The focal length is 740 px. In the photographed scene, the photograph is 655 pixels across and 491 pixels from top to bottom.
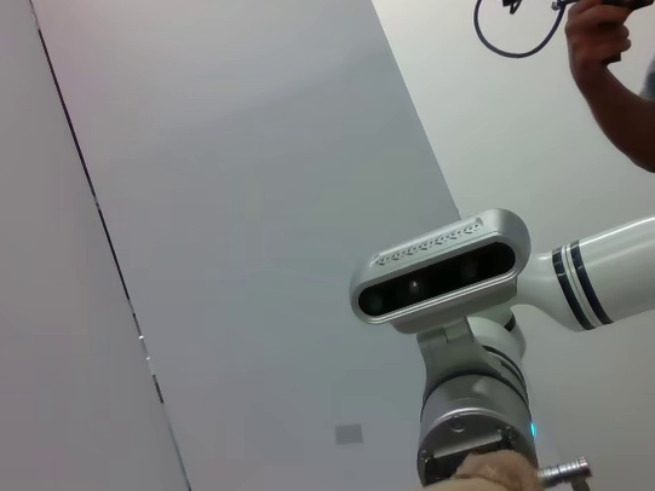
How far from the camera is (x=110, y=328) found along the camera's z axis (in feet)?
2.886

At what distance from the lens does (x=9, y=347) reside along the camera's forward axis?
0.718 m

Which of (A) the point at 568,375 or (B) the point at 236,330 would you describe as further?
(A) the point at 568,375

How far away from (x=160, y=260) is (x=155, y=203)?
2.82 inches

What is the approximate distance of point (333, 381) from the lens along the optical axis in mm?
853

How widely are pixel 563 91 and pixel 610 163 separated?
226 millimetres

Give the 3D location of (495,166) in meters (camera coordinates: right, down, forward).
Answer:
(0.455, -0.215, 1.994)

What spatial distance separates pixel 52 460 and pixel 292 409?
26.8 centimetres

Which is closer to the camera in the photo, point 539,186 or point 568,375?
point 568,375

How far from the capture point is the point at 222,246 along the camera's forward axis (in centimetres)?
89.9

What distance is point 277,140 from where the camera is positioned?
0.885m

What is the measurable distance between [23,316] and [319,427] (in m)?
0.344

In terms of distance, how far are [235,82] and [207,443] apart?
1.440 ft

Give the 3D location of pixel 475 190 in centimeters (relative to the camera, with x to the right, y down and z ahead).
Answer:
(40.4, -15.1, 201.6)

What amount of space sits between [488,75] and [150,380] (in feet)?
4.677

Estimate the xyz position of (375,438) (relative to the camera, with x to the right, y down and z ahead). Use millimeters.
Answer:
(55, 220, 837)

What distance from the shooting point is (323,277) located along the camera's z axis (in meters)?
0.862

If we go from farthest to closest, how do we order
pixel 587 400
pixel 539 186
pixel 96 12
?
pixel 539 186, pixel 587 400, pixel 96 12

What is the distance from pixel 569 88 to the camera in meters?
1.917

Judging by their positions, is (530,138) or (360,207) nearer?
(360,207)

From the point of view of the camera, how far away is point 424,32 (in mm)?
2097

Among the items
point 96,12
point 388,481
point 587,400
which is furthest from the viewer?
point 587,400

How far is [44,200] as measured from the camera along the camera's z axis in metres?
0.851
